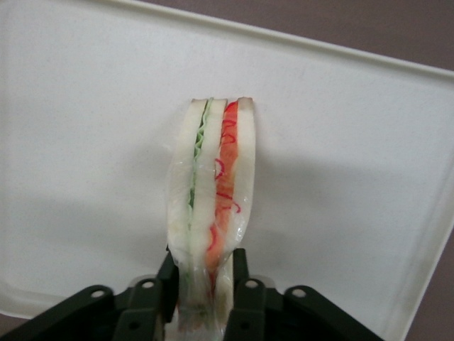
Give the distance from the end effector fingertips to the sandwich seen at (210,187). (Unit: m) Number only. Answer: 0.049
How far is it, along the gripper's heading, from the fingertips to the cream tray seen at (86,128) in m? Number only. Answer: 0.063
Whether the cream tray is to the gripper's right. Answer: No.
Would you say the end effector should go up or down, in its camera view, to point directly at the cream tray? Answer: up
